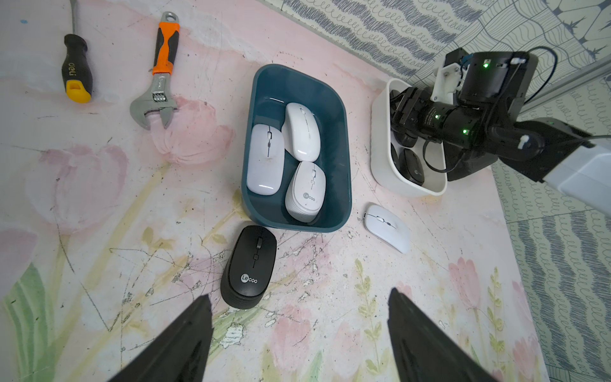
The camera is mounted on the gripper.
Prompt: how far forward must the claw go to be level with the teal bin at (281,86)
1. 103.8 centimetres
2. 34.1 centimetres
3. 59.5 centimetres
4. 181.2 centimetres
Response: 2. 34.1 centimetres

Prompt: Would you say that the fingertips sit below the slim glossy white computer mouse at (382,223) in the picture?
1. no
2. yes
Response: 2. yes

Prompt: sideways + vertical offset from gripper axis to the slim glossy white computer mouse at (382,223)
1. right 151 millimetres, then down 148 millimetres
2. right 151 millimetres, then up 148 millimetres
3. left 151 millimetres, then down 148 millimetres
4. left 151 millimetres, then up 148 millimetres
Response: 1. right 151 millimetres, then down 148 millimetres

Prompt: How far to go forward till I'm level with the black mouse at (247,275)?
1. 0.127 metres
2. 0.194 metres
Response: 1. 0.127 metres

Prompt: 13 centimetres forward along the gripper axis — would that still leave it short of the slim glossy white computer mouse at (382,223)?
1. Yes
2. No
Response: 1. Yes

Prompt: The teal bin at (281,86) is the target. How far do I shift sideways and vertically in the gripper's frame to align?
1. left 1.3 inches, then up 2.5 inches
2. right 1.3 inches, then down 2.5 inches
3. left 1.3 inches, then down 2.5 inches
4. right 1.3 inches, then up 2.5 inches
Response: 1. left 1.3 inches, then up 2.5 inches

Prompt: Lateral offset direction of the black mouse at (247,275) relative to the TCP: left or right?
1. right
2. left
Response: 2. left

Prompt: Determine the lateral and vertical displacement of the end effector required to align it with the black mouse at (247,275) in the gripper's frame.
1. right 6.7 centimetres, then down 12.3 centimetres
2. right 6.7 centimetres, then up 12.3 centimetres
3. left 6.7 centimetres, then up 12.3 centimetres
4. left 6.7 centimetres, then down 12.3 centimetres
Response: 4. left 6.7 centimetres, then down 12.3 centimetres

